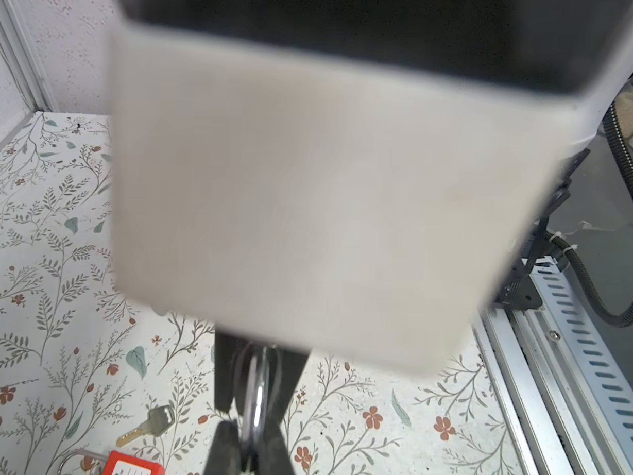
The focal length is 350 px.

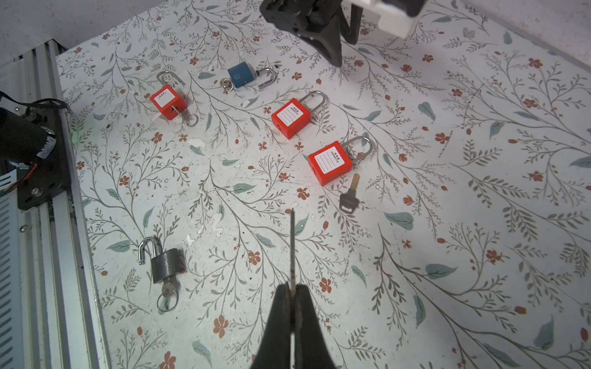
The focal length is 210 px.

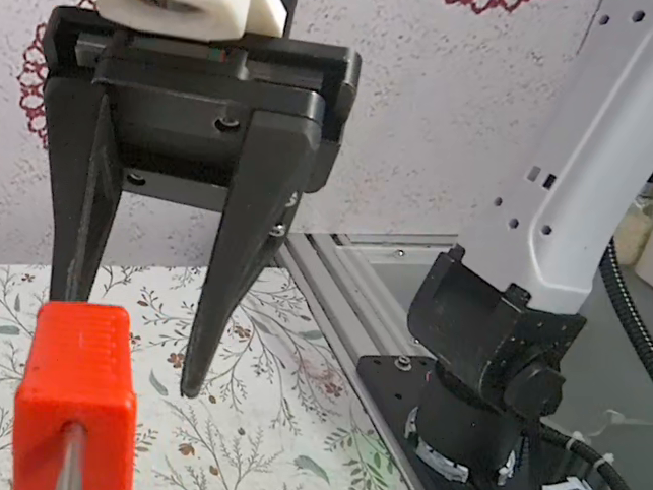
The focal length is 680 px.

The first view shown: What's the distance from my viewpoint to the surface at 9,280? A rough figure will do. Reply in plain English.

The distance between the lens and the surface at 9,280 is 0.36 m.

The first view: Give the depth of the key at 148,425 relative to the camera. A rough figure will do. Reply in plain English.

The camera is separated from the key at 148,425 by 0.29 m.

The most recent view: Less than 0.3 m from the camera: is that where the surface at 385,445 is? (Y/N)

N

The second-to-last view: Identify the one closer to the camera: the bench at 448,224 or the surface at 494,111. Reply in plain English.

Of the bench at 448,224 and the surface at 494,111, the one in front from the camera's view is the bench at 448,224.

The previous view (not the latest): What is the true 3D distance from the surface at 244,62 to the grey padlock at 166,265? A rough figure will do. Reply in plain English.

The real-world distance between the surface at 244,62 and the grey padlock at 166,265 is approximately 0.31 m.

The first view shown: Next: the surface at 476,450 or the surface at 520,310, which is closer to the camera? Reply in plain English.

Measured from the camera, the closer of the surface at 476,450 and the surface at 520,310 is the surface at 476,450.

